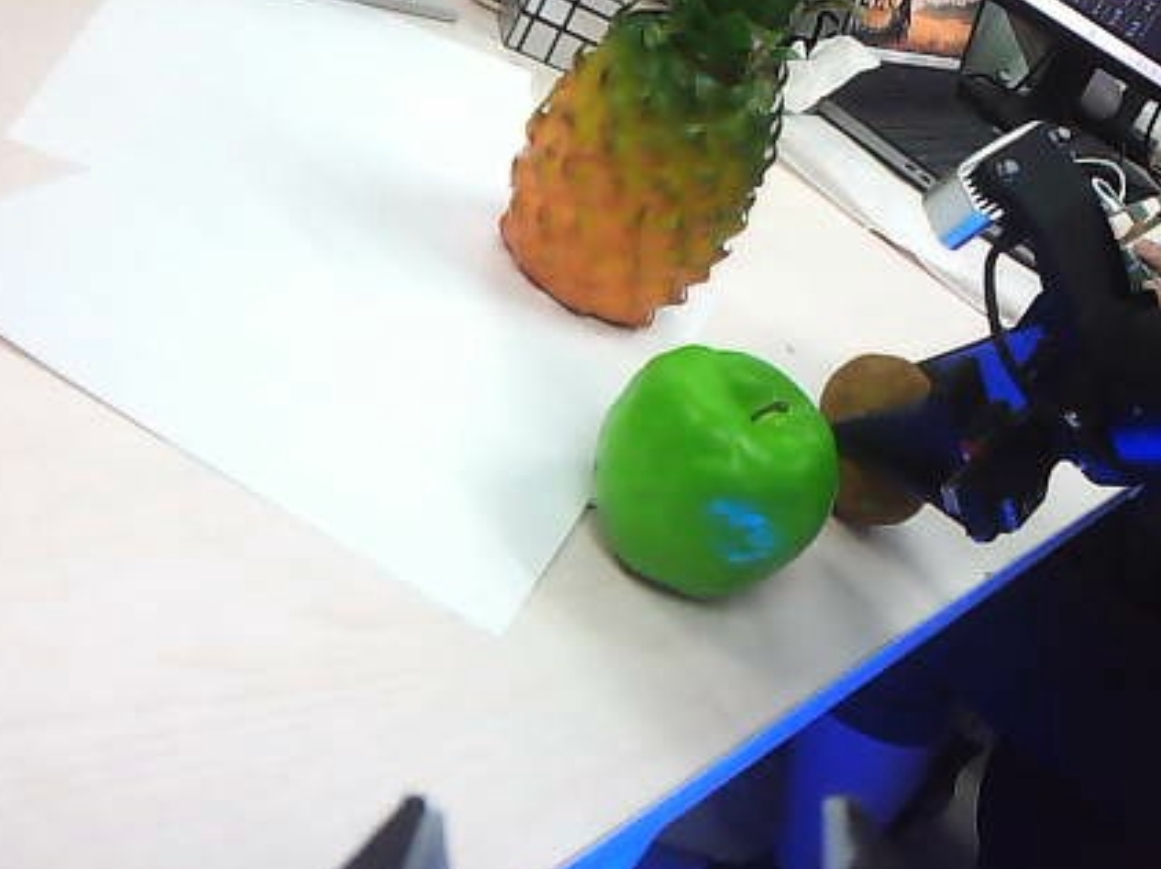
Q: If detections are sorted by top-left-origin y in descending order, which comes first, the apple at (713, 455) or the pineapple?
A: The apple.
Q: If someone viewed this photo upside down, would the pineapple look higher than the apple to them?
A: No.
